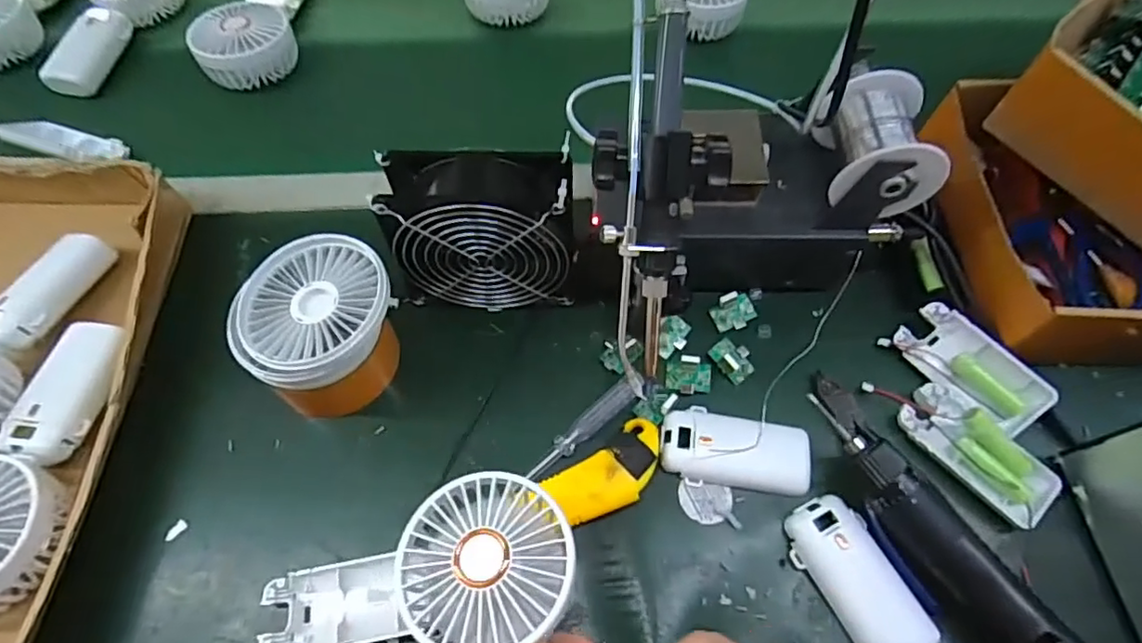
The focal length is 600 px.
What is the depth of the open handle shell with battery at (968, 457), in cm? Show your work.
Edge pixels: (883, 392), (1039, 522)
Actual size ≈ 12.9 cm
Apparent size = √((1039 - 883)² + (522 - 392)²) = 203 px
Depth = focal length × actual size / apparent size = 600 × 12.9 / 203 = 38.1 cm
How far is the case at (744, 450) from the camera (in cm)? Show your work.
Edge pixels: (661, 436), (811, 466)
Actual size ≈ 9.8 cm
Apparent size = √((811 - 661)² + (466 - 436)²) = 153 px
Depth = focal length × actual size / apparent size = 600 × 9.8 / 153 = 38.4 cm
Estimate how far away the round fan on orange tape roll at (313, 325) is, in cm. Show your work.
Edge pixels: (313, 234), (313, 418)
Actual size ≈ 11.8 cm
Apparent size = 418 - 234 = 184 px
Depth = focal length × actual size / apparent size = 600 × 11.8 / 184 = 38.5 cm
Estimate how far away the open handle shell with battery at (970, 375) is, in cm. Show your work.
Edge pixels: (899, 325), (1037, 419)
Actual size ≈ 11.0 cm
Apparent size = √((1037 - 899)² + (419 - 325)²) = 167 px
Depth = focal length × actual size / apparent size = 600 × 11.0 / 167 = 39.5 cm
